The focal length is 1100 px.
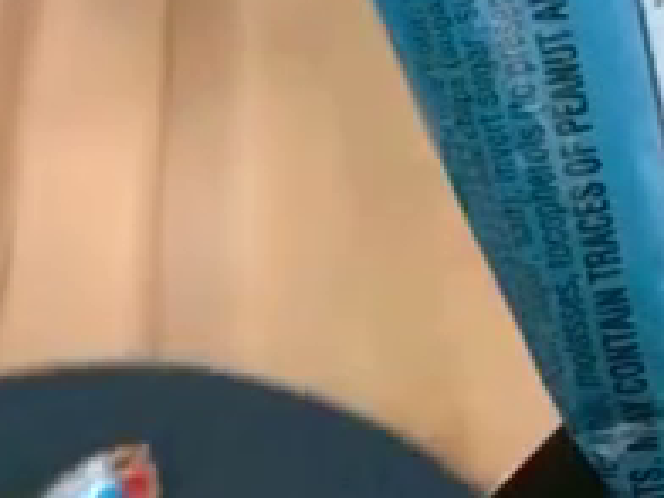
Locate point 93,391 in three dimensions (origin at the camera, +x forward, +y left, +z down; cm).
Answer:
(42.7, 8.2, 5.2)

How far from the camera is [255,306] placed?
44.3 cm

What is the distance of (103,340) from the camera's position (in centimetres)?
44.2

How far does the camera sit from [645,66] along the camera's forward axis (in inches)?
2.62

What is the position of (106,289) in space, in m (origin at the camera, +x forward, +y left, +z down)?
(0.452, 0.082, 0.016)

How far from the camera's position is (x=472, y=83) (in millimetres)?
71

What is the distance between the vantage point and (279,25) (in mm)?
517

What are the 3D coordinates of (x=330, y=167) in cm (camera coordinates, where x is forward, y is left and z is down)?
(47.5, -0.2, -3.4)

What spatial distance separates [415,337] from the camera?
430 millimetres

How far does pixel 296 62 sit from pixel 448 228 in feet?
0.356

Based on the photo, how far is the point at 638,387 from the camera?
2.87 inches

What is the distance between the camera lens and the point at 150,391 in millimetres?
425

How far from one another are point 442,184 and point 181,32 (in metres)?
0.140

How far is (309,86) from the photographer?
19.59 inches

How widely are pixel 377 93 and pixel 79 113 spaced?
12.3cm
